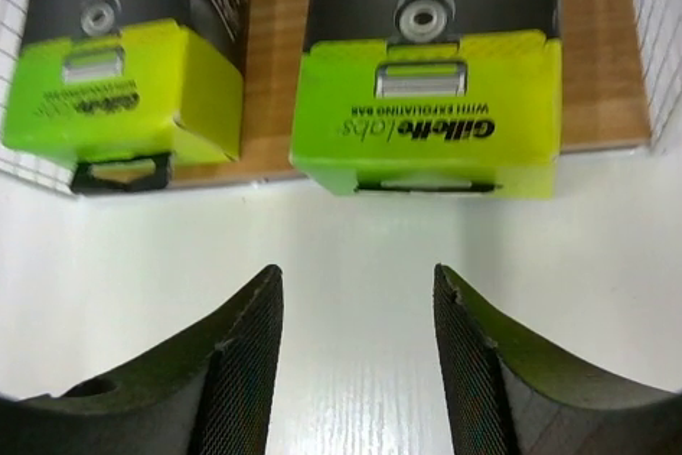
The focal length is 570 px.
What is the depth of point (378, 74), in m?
0.21
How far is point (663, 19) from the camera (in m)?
0.25
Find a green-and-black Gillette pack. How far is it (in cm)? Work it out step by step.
Location: (430, 84)
Edges: (308, 22), (559, 26)
Apparent size = sqrt((559 - 308)^2 + (26 - 22)^2) = 251 px
Physical size: about 9.5 cm
Depth = focal length * physical size / apparent size = 570 * 9.5 / 251 = 21.6 cm
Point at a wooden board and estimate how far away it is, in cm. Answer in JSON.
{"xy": [603, 84], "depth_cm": 24.0}
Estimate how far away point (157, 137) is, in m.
0.24
